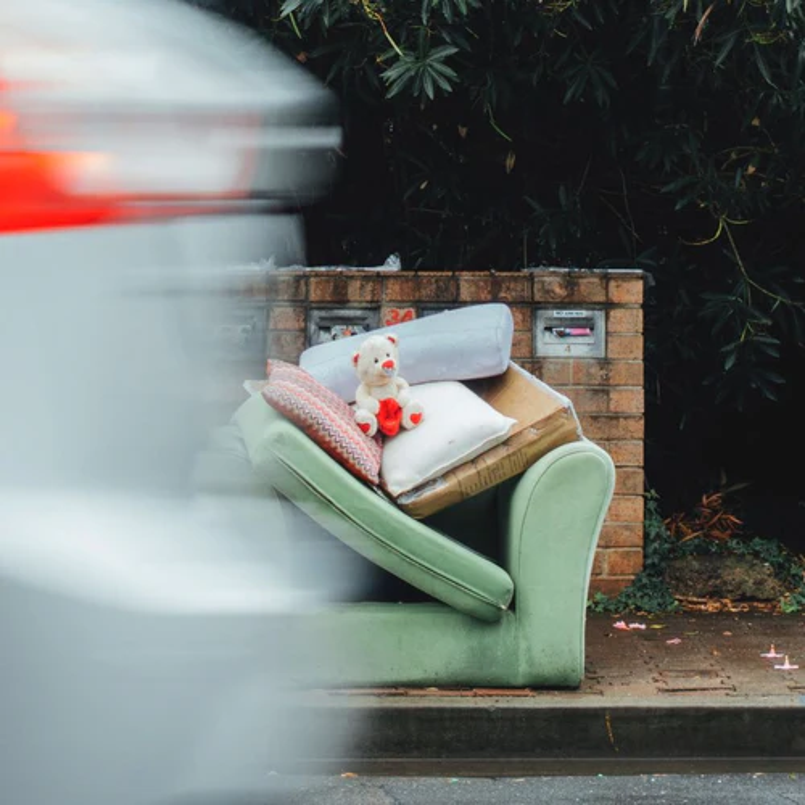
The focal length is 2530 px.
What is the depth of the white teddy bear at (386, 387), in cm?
895.2
